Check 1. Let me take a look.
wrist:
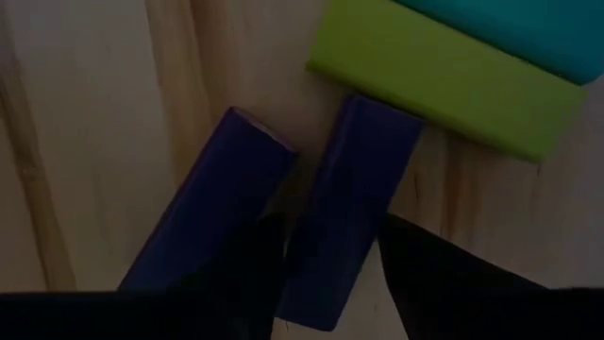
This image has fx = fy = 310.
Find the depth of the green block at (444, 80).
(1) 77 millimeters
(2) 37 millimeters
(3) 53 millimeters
1
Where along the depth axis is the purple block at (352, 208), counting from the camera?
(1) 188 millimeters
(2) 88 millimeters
2
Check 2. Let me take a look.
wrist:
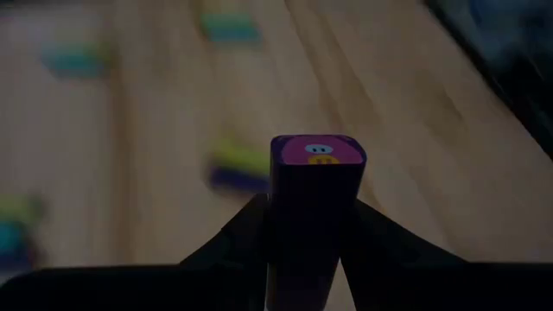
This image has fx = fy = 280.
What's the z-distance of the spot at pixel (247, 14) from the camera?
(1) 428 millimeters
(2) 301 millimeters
1
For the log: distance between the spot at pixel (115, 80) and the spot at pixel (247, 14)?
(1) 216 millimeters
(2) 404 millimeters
1
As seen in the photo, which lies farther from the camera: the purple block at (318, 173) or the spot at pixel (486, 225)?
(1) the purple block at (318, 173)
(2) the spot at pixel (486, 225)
2
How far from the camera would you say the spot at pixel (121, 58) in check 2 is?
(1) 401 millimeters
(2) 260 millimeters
1
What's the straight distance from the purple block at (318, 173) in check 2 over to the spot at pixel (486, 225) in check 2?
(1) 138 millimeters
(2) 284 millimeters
2
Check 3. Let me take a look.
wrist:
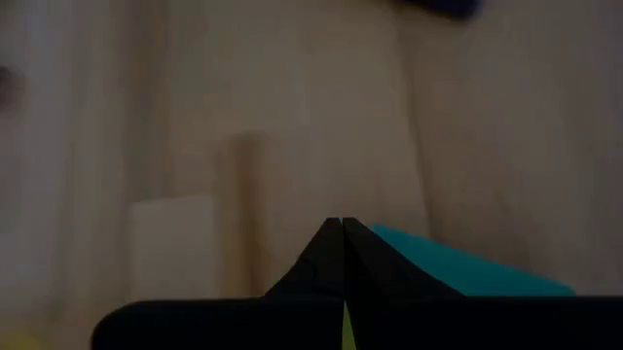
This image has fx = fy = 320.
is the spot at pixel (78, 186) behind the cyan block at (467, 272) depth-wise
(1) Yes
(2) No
1
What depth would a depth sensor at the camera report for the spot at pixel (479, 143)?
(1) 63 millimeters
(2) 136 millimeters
2
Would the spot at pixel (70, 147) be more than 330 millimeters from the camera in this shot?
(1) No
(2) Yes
1
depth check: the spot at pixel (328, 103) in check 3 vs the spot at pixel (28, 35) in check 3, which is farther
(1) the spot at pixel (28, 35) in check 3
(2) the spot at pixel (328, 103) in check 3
1
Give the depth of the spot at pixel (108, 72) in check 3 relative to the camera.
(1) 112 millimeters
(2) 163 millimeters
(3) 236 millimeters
2
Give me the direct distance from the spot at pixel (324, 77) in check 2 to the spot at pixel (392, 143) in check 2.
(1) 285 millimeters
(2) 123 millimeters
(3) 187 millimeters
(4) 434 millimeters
2
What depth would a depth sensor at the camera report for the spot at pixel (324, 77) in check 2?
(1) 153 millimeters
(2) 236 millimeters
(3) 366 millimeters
3
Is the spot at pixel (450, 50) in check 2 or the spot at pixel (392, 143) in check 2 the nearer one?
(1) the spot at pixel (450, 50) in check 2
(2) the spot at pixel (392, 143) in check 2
2
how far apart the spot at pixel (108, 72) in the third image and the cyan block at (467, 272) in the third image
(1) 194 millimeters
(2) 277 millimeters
1
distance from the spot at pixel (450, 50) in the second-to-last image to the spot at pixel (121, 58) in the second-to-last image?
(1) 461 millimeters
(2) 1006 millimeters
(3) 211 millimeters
1
